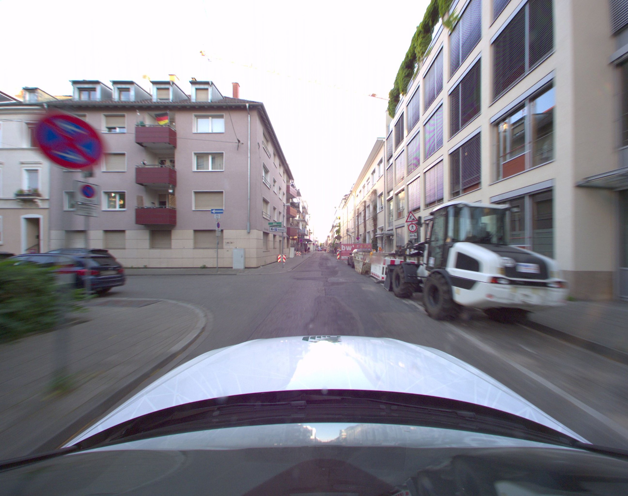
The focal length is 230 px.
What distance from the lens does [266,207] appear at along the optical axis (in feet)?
68.6

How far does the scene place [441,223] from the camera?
213 inches

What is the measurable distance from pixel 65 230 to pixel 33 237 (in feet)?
10.4

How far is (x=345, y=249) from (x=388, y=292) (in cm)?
1837

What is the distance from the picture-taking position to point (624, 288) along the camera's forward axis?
20.5ft

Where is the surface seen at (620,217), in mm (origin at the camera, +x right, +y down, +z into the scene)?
(8222, -774, 6394)

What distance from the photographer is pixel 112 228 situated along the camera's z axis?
55.3 feet

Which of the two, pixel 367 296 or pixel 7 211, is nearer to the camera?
pixel 367 296

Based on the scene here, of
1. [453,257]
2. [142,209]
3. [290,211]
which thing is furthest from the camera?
[290,211]

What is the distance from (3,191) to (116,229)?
8.77 m

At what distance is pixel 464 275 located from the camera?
4382 mm

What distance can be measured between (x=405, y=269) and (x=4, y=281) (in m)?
8.06

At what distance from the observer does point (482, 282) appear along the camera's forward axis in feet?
13.1

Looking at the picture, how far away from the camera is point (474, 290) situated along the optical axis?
4121mm

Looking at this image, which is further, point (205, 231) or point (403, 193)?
point (403, 193)

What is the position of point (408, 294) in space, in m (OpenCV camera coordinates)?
(2.69, 1.42, 6.99)

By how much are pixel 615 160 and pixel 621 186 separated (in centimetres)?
81

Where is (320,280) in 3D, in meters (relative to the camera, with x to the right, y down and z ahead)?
(0.11, 1.50, 10.62)

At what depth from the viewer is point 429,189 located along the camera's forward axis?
49.8 feet

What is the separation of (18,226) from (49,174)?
78.6 feet

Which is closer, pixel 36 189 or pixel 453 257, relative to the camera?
pixel 453 257

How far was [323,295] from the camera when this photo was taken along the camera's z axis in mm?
7315

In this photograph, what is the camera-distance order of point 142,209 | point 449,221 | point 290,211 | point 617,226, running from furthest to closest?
point 290,211
point 142,209
point 617,226
point 449,221
